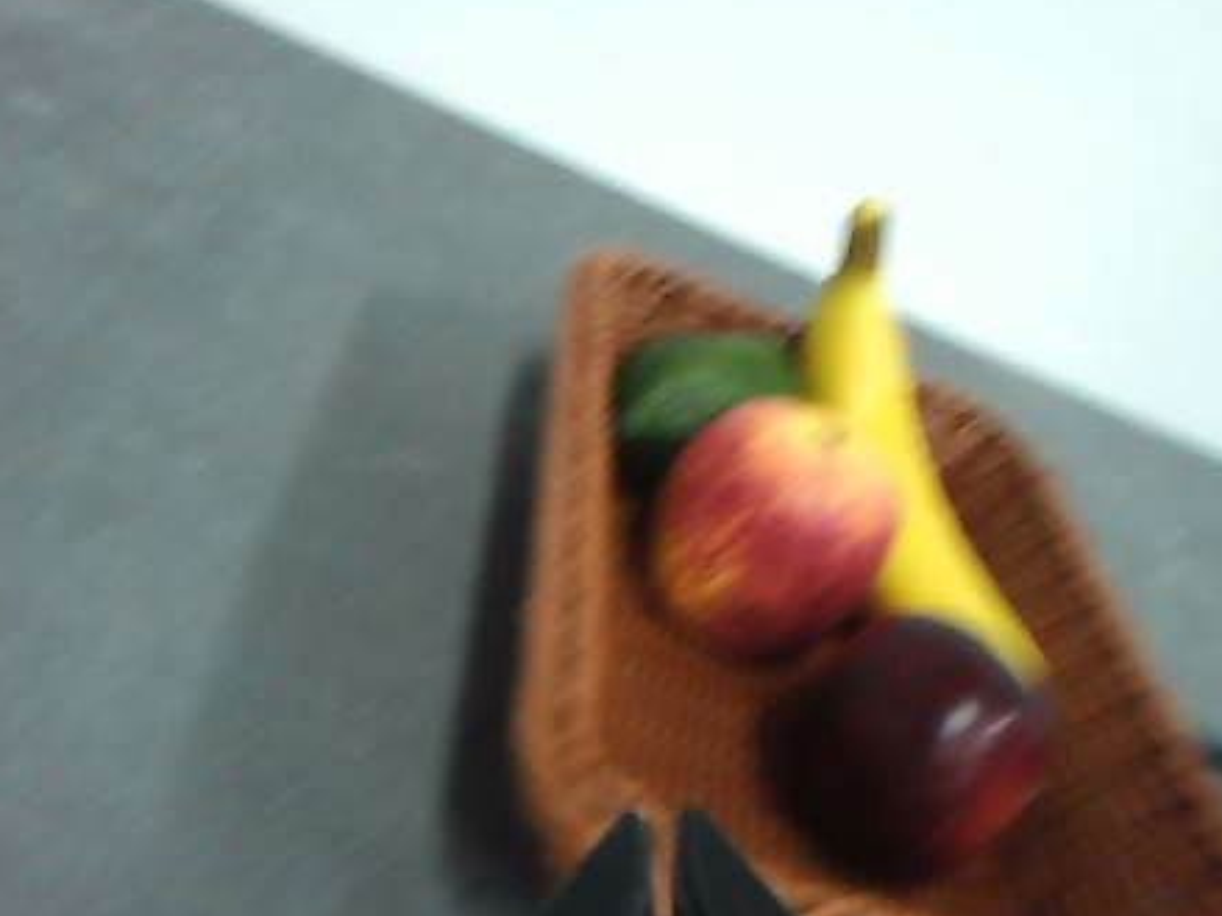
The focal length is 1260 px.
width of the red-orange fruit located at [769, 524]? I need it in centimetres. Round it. 7 centimetres
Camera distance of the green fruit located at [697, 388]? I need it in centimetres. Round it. 40 centimetres
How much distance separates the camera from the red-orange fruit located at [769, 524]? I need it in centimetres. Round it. 34 centimetres
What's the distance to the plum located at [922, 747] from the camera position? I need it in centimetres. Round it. 30 centimetres
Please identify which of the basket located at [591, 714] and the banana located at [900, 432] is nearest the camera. the basket
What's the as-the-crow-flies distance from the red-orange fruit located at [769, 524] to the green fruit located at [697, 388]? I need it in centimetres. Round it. 8 centimetres
